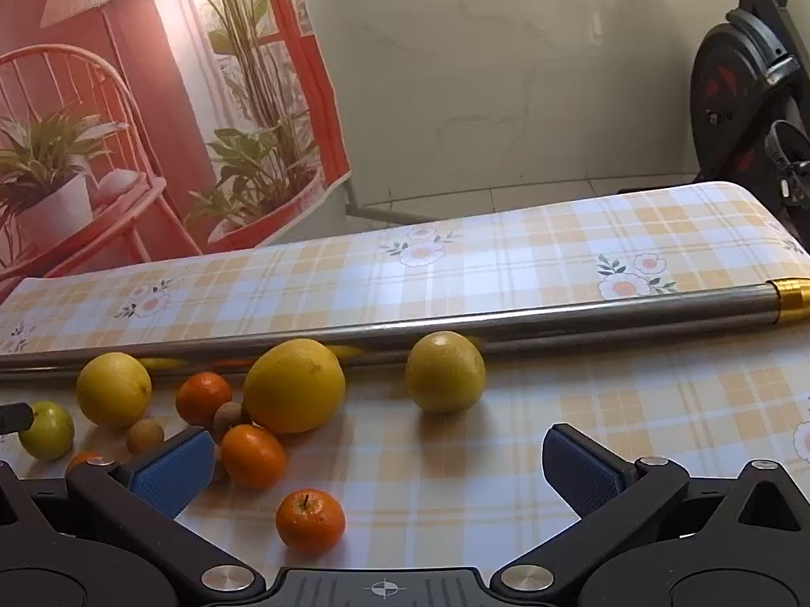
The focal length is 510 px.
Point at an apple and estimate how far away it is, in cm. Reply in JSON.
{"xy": [48, 430], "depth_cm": 31.4}
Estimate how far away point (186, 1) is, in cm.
79.3
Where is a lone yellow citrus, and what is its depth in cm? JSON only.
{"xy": [444, 371], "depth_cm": 27.6}
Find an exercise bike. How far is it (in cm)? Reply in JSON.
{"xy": [763, 92], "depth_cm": 70.5}
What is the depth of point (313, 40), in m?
1.078
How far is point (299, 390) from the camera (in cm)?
28.6
